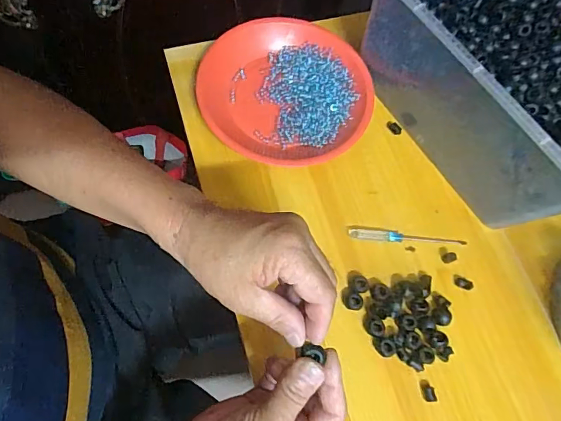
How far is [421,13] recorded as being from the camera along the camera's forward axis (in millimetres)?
412

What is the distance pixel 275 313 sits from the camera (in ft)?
1.037

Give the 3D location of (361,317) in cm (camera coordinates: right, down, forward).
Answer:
(7.7, 10.6, 44.8)

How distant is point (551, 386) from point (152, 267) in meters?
0.412

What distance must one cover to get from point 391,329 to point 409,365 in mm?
35

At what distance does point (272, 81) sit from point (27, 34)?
32.2 cm

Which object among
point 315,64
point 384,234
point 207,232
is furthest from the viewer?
point 315,64

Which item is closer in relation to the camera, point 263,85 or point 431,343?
point 431,343

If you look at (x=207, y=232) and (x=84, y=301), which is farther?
(x=84, y=301)

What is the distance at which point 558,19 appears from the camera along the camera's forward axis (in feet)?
1.896

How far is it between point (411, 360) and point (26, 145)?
0.397 m

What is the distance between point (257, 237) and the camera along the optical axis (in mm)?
294

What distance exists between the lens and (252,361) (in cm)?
41.3

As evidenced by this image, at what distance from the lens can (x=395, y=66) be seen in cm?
50.7

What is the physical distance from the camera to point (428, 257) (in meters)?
0.485

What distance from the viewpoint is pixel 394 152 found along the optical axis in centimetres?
53.1

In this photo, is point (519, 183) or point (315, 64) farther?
point (315, 64)

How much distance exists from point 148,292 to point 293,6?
448 mm

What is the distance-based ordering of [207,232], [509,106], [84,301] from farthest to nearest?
[84,301] > [509,106] > [207,232]

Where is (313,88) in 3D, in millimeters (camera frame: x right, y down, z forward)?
(36, -145, 521)

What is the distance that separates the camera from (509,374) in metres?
0.460

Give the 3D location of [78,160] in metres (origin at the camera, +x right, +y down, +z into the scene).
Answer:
(-0.160, -0.039, 0.320)

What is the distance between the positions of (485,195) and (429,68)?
0.474ft
